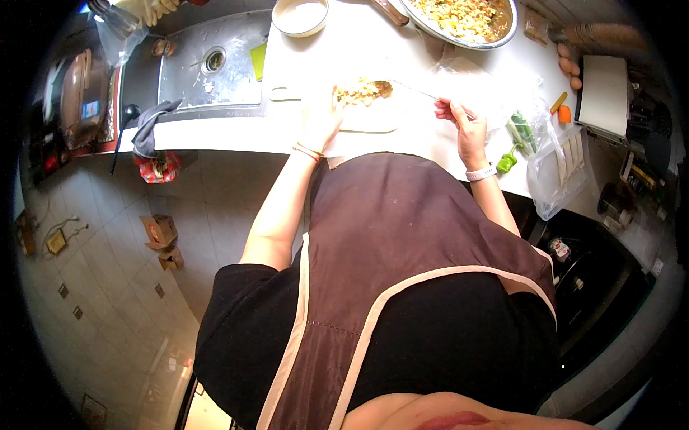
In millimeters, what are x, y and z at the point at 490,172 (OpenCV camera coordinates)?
(238, -70, 323)

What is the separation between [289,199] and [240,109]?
0.890ft

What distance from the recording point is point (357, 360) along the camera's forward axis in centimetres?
14.4

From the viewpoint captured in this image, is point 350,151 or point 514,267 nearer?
point 514,267

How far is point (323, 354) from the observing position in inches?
5.69

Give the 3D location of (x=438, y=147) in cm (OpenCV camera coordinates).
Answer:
(19.9, -15.3, 46.6)

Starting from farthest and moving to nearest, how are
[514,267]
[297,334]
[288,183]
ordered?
[288,183]
[514,267]
[297,334]

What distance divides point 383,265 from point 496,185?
27.7 cm

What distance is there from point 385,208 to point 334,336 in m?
0.157

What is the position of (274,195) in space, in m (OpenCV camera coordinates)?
(-0.131, -0.029, 0.359)

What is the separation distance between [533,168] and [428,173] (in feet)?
1.218

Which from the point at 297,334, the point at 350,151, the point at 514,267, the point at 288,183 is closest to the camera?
the point at 297,334

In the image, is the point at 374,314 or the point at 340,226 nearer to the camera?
the point at 374,314

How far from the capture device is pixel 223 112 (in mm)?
415

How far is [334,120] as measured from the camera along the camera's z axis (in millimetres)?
361

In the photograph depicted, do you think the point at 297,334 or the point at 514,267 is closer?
the point at 297,334

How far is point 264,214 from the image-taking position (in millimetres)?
354

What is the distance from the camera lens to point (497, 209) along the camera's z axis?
32.1cm

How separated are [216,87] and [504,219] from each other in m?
0.857

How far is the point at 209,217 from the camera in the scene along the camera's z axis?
134.7cm

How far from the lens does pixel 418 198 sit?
28.5cm

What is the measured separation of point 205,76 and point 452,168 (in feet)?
2.668

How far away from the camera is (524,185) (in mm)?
490
